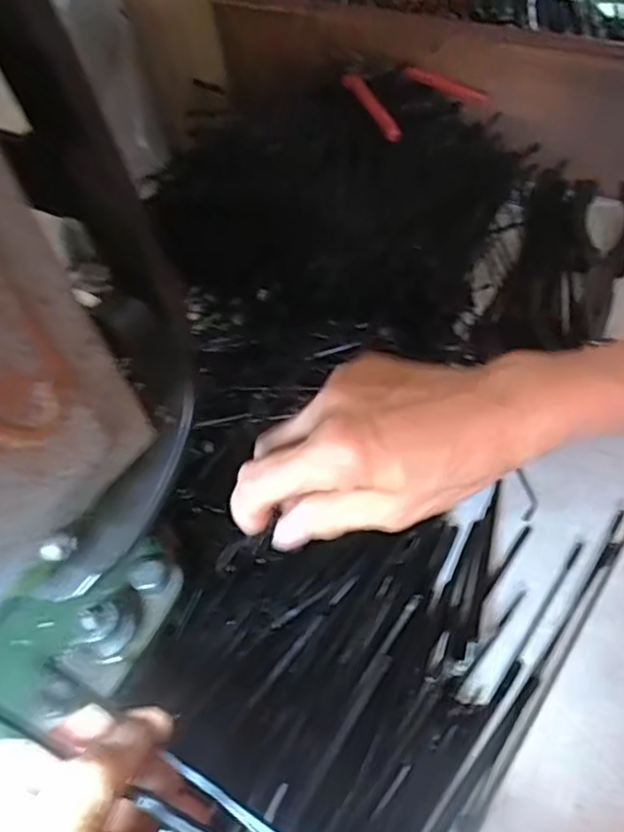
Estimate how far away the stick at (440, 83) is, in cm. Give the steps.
Endpoints: (403, 69), (487, 102)
Physical size: about 7.8 cm
Size in pixels = sqrt((487 - 403)^2 + (102 - 69)^2) = 90 px
Focal length: about 630 px
Depth = focal length * physical size / size in pixels = 630 * 7.8 / 90 = 54.6 cm
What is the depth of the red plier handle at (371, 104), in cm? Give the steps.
Endpoints: (346, 73), (399, 140)
Physical size: about 6.8 cm
Size in pixels = sqrt((399 - 346)^2 + (140 - 73)^2) = 85 px
Depth = focal length * physical size / size in pixels = 630 * 6.8 / 85 = 50.4 cm
